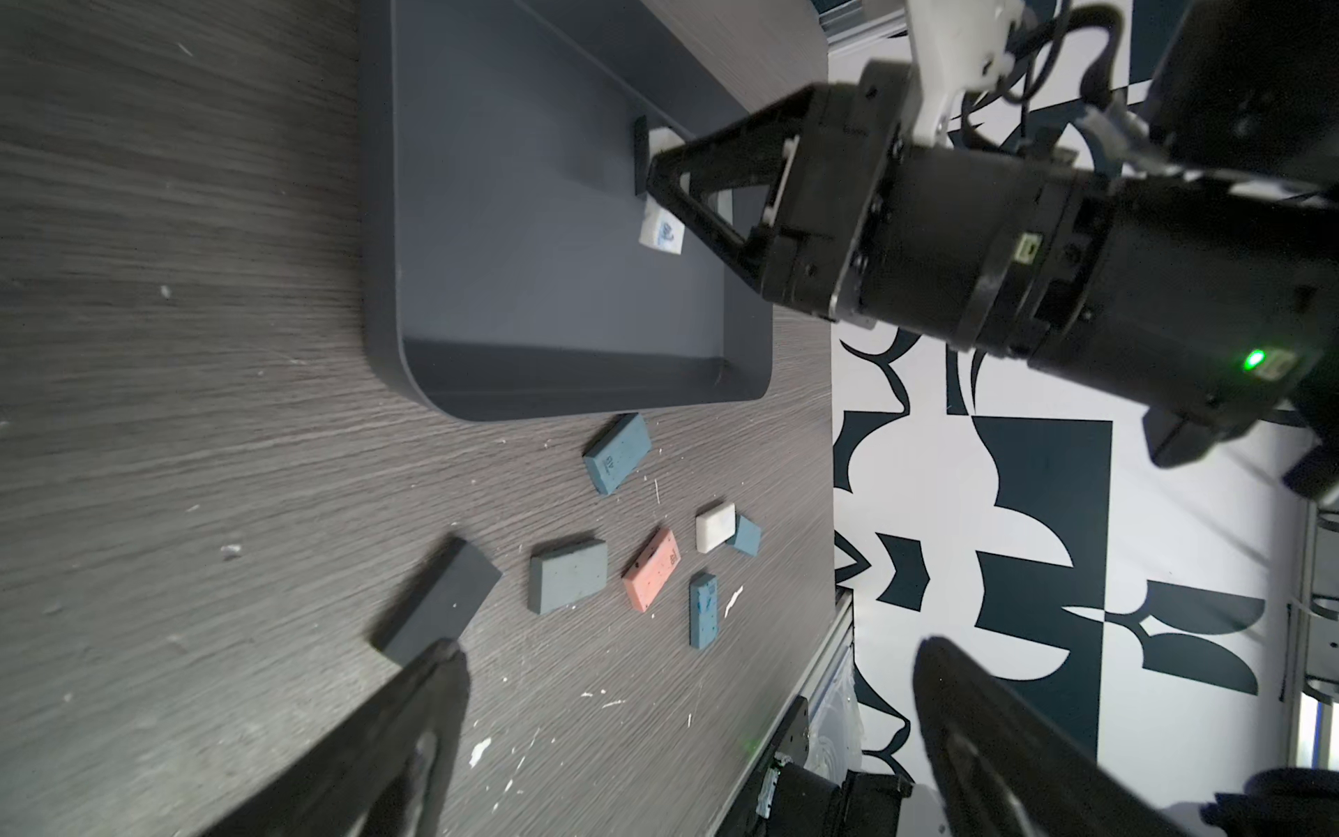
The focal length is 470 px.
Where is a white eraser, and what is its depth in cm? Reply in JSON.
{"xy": [713, 521], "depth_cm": 36.4}
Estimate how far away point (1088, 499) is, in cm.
55.2
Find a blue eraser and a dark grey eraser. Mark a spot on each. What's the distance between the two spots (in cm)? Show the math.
Blue eraser: at (621, 448), depth ≈ 27.0 cm
Dark grey eraser: at (457, 579), depth ≈ 19.0 cm
Gap across the image ≈ 7.1 cm
Depth gap = 27.0 − 19.0 = 8.0 cm
Distance = √(gap across the image² + depth gap²) = √(7.1² + 8.0²) = 10.7 cm
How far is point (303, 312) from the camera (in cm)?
15.4
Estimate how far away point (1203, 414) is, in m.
0.12
